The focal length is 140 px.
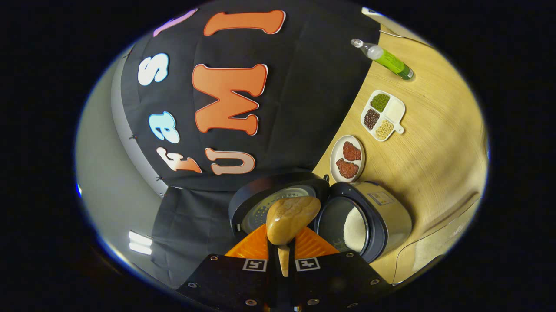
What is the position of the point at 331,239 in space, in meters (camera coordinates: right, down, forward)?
(0.153, 0.274, 0.323)

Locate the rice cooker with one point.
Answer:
[362, 225]

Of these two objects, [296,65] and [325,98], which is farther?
[325,98]

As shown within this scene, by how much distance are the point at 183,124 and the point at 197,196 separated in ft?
2.12

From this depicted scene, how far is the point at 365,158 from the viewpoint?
0.42 metres

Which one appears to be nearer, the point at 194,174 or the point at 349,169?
the point at 349,169

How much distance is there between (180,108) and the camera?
0.49m

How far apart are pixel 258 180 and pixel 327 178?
541 millimetres

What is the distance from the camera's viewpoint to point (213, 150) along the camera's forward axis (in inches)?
28.11

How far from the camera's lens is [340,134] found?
1.987 feet

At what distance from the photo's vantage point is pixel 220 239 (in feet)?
2.64

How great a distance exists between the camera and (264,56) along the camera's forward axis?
0.36 meters

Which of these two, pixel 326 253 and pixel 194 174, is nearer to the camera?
pixel 326 253

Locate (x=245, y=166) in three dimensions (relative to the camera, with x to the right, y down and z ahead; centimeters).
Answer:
(-21.1, 5.2, 83.9)

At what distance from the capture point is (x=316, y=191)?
291 millimetres

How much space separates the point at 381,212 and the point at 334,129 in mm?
554

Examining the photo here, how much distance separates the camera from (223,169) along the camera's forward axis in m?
0.85

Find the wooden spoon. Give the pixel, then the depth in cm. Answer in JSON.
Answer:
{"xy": [292, 219], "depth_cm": 9.0}

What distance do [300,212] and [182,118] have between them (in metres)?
0.72
